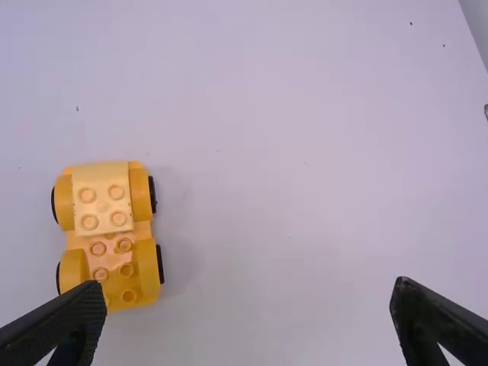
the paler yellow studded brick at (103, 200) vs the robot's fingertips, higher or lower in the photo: Higher.
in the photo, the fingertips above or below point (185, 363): Above.
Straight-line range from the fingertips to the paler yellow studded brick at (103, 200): 12.1 cm.
